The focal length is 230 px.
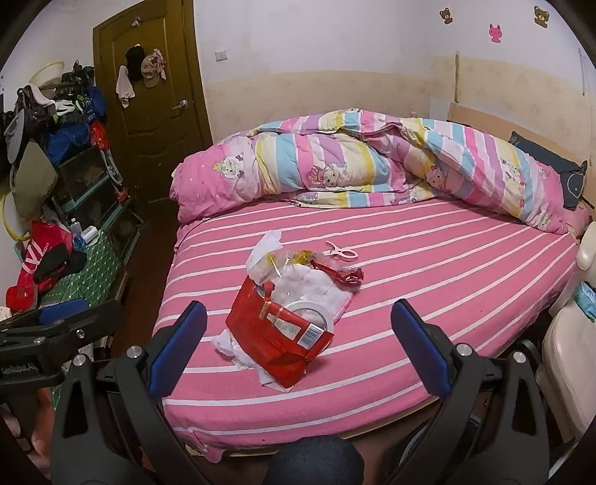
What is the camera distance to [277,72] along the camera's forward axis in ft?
4.57

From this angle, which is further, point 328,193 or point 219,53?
point 219,53

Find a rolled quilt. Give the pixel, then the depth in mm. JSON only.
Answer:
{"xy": [335, 164], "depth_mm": 741}

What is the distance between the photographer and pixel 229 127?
62.12 inches

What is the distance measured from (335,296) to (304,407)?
21.9 centimetres

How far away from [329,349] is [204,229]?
54.6cm

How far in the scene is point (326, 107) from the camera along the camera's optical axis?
5.337 ft

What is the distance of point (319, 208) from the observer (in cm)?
75.3

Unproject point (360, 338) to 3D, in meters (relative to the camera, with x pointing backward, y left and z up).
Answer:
(-0.382, -0.112, -0.181)

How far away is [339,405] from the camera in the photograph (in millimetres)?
315

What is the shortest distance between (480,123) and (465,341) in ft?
5.92

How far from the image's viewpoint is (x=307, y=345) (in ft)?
1.03

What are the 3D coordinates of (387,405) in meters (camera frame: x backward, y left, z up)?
(-0.319, -0.164, -0.307)

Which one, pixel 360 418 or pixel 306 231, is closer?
pixel 360 418

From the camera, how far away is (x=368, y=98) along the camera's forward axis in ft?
5.33

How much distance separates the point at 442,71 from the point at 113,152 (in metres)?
2.96

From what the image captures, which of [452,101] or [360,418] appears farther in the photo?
[452,101]

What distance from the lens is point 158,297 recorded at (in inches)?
44.58

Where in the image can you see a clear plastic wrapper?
(294, 261)

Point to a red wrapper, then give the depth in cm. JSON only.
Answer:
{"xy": [344, 276], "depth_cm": 44.4}
